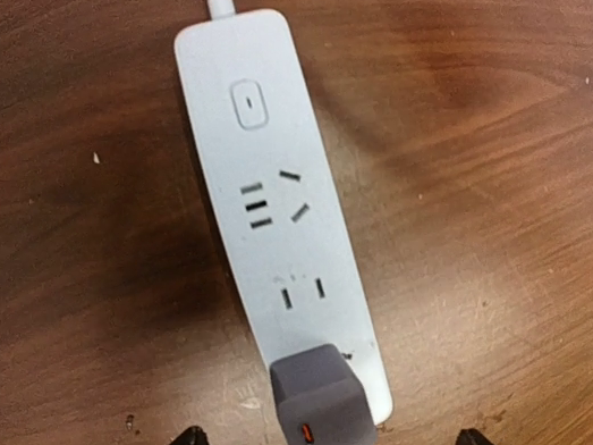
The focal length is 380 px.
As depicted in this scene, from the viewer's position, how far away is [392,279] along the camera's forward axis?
0.169 metres

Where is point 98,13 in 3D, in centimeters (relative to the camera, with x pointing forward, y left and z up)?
(15.0, 9.7, 10.1)

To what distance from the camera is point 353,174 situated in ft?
0.546

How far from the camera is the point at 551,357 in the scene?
184 millimetres

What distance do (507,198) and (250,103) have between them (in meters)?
0.136

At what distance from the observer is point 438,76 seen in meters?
0.171

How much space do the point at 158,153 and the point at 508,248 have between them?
176mm

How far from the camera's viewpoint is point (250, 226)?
13.3cm

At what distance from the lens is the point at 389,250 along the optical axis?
0.169 m

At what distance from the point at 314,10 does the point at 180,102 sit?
0.075m

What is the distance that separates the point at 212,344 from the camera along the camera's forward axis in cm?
16.0

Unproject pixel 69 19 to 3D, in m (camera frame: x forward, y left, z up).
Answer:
(0.148, 0.112, 0.100)

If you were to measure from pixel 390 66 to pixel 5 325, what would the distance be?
224mm

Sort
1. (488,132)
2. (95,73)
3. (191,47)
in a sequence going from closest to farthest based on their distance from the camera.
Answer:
1. (191,47)
2. (95,73)
3. (488,132)

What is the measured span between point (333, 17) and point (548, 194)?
148 mm

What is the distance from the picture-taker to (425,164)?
0.560ft

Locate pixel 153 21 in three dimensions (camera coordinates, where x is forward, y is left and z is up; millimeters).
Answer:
(154, 67, 94)

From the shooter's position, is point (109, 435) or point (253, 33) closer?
point (253, 33)

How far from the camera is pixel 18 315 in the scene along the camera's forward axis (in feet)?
0.484

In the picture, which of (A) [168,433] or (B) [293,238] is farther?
(A) [168,433]

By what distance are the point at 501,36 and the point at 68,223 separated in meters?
0.240

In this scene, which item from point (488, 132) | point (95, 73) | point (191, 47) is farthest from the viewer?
point (488, 132)

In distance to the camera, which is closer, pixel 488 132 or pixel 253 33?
pixel 253 33
